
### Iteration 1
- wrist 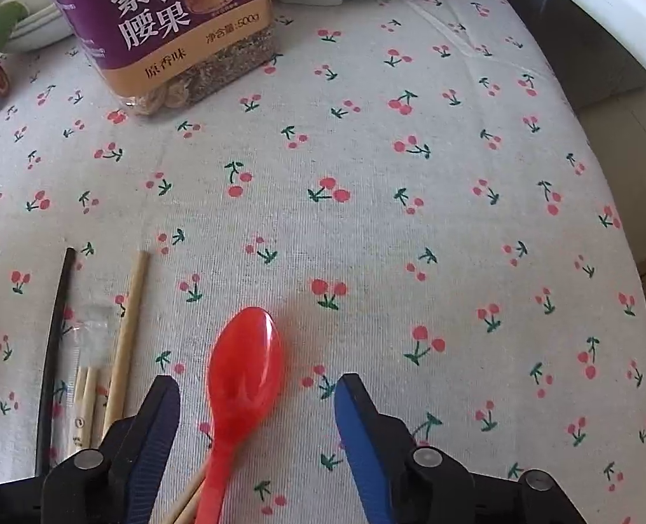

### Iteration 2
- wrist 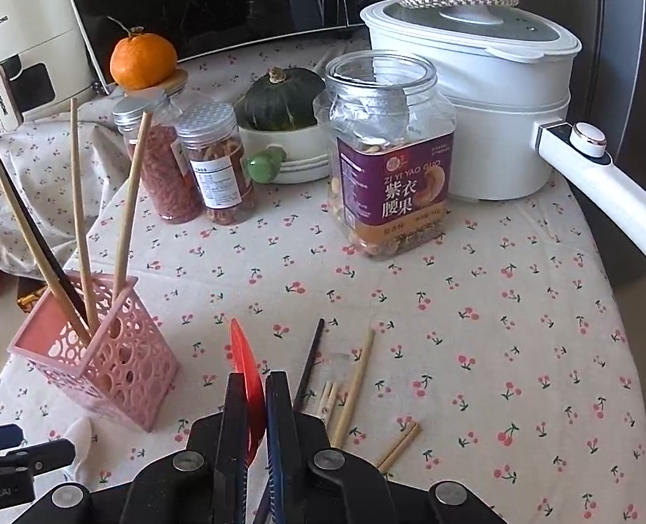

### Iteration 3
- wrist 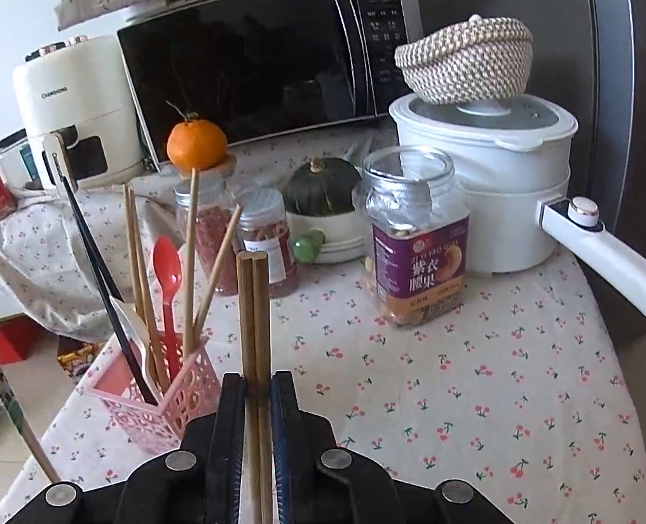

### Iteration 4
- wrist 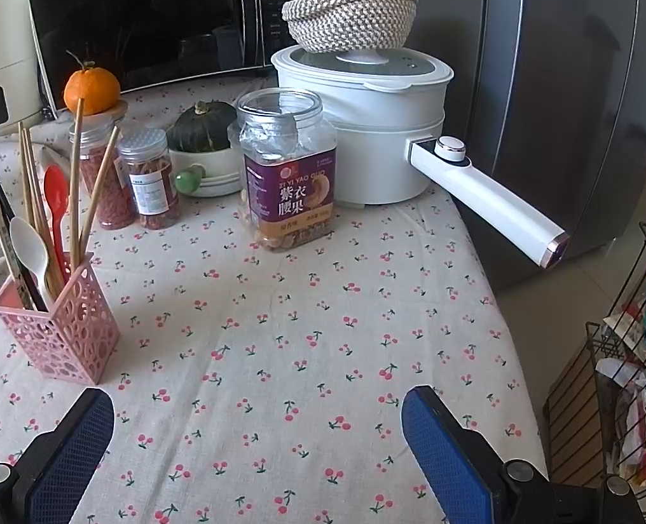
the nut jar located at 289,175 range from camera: 0.384 m.
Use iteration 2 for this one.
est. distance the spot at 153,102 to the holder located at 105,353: 0.234 m.
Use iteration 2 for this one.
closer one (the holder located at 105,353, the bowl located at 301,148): The holder.
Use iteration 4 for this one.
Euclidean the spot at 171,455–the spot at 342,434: 0.134 m.
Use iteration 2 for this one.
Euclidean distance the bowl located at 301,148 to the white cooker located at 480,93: 0.186 m.
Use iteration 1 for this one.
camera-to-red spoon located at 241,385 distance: 0.132 m.
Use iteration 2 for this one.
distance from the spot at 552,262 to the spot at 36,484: 0.496 m.
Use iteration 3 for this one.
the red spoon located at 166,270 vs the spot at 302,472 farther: The red spoon located at 166,270.
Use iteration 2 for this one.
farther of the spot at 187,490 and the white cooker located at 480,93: The white cooker located at 480,93.
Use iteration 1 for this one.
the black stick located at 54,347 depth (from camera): 0.138 m.
